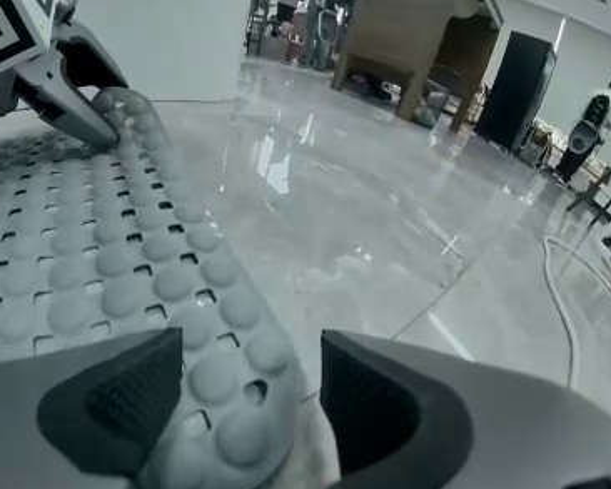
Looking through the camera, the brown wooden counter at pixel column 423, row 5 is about 27.9 in away.
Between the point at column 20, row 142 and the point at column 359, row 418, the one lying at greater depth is the point at column 20, row 142.
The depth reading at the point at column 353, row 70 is 47.2 in.
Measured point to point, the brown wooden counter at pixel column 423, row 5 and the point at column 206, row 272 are 47.3 in apart.
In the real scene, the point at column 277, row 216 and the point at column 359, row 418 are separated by 6.3 in, point to point.
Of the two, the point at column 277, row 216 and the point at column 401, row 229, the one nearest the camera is the point at column 277, row 216.
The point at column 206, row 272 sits 5.7 in from the camera.
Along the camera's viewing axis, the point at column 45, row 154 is 6.0 in out.
